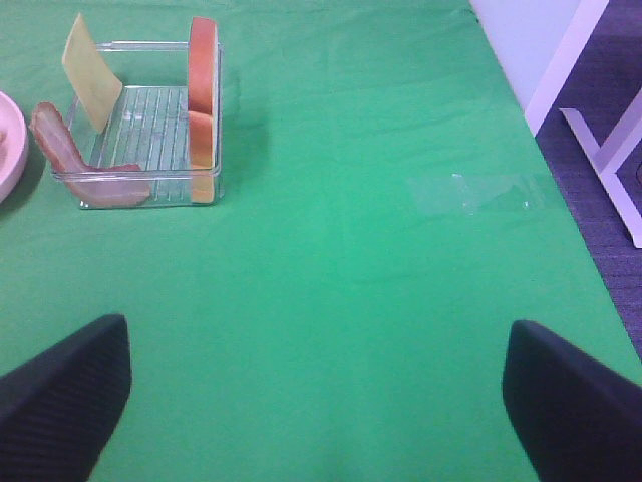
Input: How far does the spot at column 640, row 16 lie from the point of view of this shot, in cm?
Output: 214.7 centimetres
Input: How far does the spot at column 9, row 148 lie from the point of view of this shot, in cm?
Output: 45.7 centimetres
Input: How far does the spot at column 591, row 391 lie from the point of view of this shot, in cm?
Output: 9.0 centimetres
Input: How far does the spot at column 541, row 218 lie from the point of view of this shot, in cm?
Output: 45.8 centimetres
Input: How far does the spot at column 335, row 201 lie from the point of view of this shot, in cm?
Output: 46.0 centimetres
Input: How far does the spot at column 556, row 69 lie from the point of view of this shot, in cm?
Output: 55.5 centimetres
